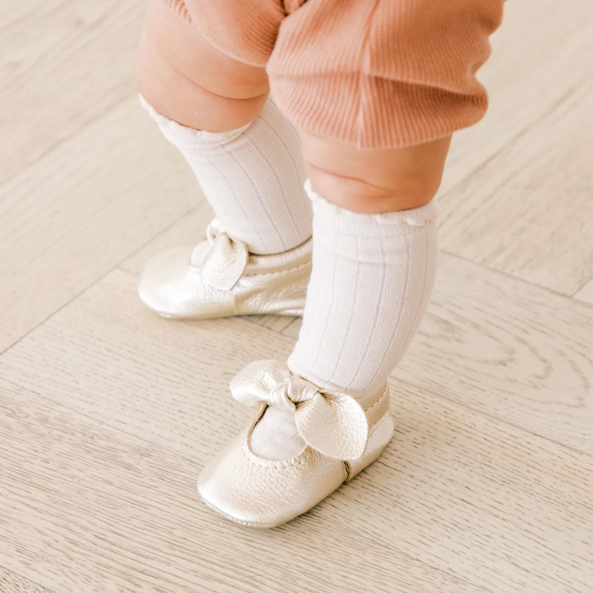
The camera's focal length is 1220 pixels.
Input: Before I go further, how long is the leather bow on shoe at pixel column 308, row 408 (millimeters)? Number only.
Output: 78
Input: width of the ivory knee high sock at pixel column 357, row 308 (millimeters)? Number only.
Output: 59
Input: What length does the metallic mary jane shoe at pixel column 304, row 473 have (millimeters)? Number only.
Output: 119
